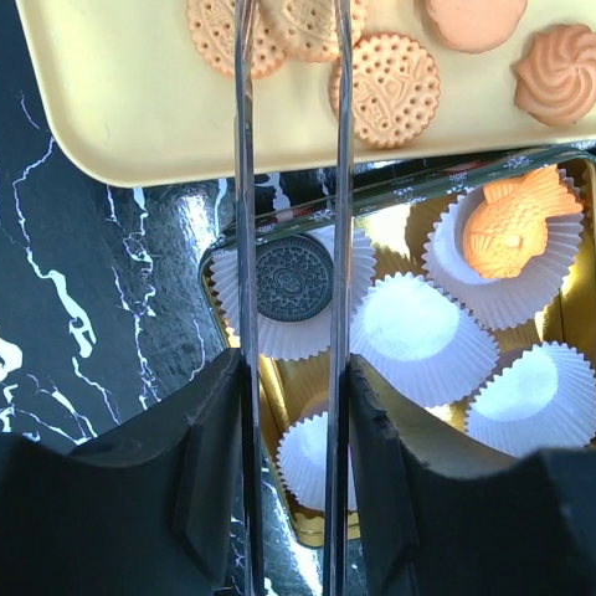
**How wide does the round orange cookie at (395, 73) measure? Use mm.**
Somewhere near 38 millimeters.

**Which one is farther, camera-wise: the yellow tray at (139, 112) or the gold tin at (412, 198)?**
It's the yellow tray.

